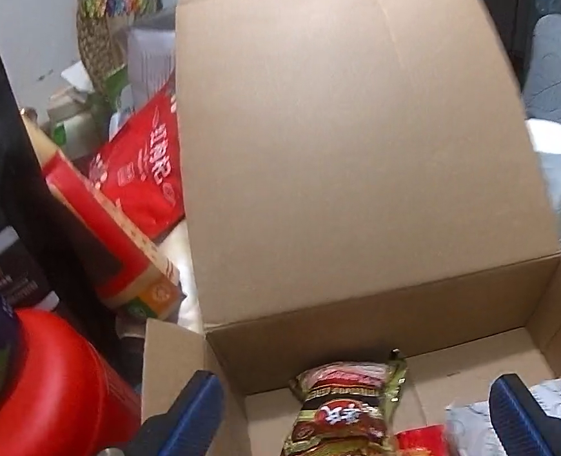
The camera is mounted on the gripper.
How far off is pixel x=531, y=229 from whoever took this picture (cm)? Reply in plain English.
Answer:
21.3cm, roughly.
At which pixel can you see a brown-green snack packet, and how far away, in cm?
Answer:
x=347, y=412, 19.0cm
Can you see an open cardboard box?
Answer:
yes
